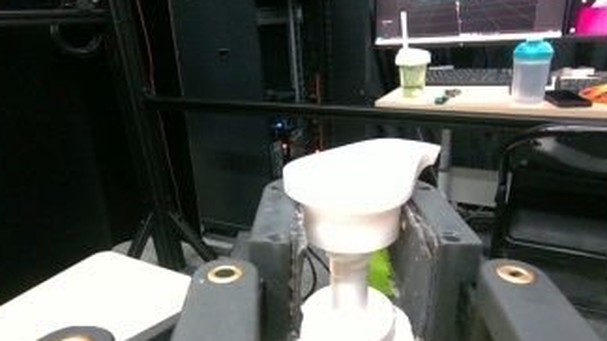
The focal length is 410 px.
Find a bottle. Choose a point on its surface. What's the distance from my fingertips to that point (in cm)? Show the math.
Where the fingertips would meet: pixel (344, 209), depth ≈ 11.2 cm
Bottle: pixel (534, 49), depth ≈ 97.3 cm
Ahead = object depth - fingertip depth = 97.3 - 11.2 = 86.1 cm
Right of the fingertips ≈ 52.7 cm
Down from the fingertips ≈ -33.3 cm
Distance = √(ahead² + right² + down²) = √(86.1² + 52.7² + (-33.3)²) = 106.3 cm
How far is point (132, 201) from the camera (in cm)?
172.0
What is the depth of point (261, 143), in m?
1.652
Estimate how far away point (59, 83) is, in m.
1.347
